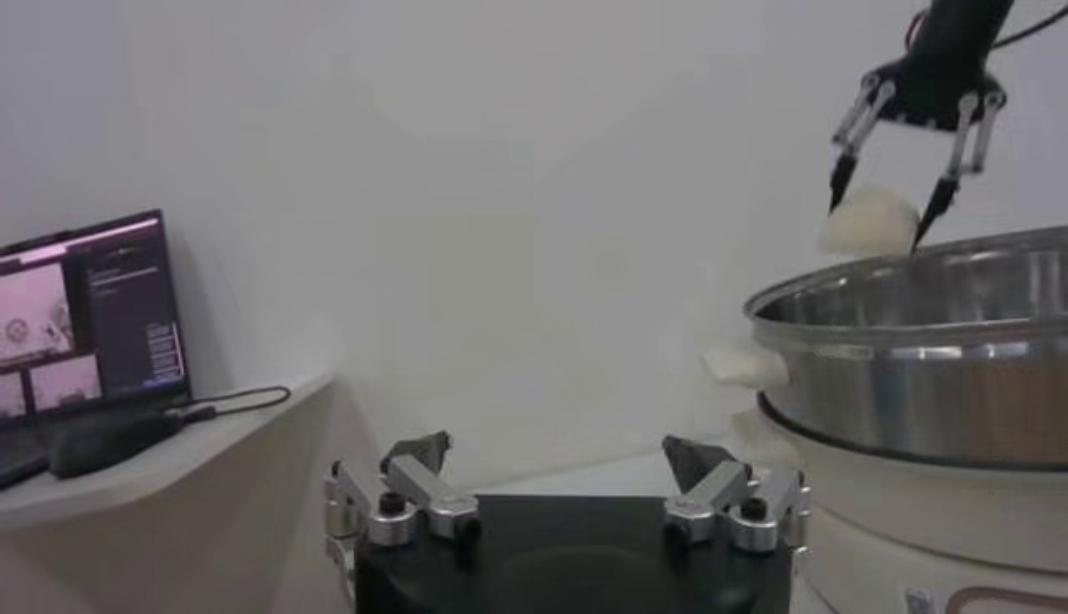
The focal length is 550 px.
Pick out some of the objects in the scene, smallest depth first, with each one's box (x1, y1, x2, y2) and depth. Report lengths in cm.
- metal steamer pot: [733, 227, 1068, 471], 26.1 cm
- black computer mouse: [48, 414, 185, 479], 47.4 cm
- black laptop: [0, 210, 190, 487], 73.8 cm

